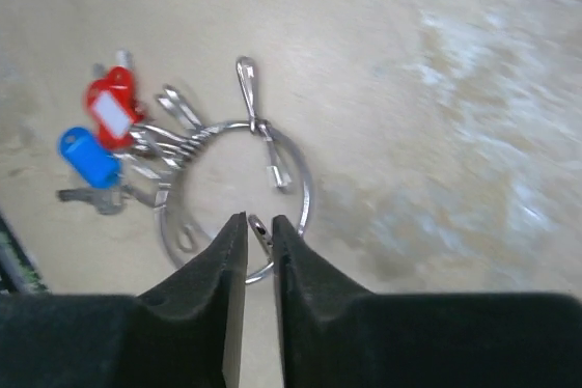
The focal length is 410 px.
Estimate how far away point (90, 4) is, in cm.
25.0
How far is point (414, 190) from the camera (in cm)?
18.3
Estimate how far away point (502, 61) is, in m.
0.169
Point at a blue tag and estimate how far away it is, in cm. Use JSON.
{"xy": [80, 149], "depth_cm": 24.3}
